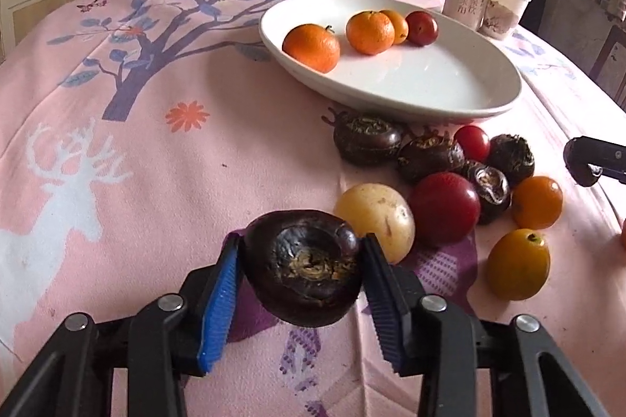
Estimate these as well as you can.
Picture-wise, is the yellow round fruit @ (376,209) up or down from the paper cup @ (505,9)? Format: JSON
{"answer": "down"}

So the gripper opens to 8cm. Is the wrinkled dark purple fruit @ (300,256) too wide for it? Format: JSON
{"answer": false}

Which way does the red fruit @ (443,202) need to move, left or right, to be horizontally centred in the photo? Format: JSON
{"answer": "left"}

